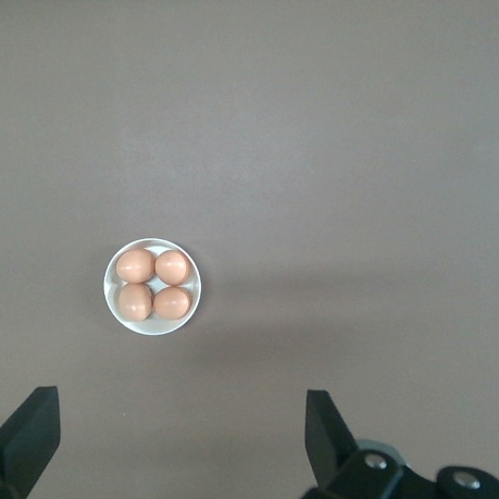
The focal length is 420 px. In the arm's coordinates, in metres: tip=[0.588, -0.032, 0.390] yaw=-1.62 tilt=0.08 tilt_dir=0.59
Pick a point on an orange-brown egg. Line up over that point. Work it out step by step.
Orange-brown egg: at (136, 296)
Going straight down, the gripper lands at: (218, 276)
Error right in the picture ≈ -0.099 m
Error up in the picture ≈ -0.018 m
Picture right, in the arm's axes = (cos(yaw), sin(yaw)) = (cos(-1.62), sin(-1.62)) = (-0.049, -0.999)
Picture up, in the arm's axes = (-sin(yaw), cos(yaw)) = (0.999, -0.049)
Move = error right * picture right + error up * picture up = -0.099 * (-0.049, -0.999) + (-0.018) * (0.999, -0.049) = (-0.013, 0.100) m
Target = tip + move = (0.588, -0.032) + (-0.013, 0.100) = (0.575, 0.068) m
Length of the move = sqrt((-0.013)^2 + 0.100^2) = 0.101 m
Lined up already (within 0.02 m)? 0.101 >= 0.02, so no
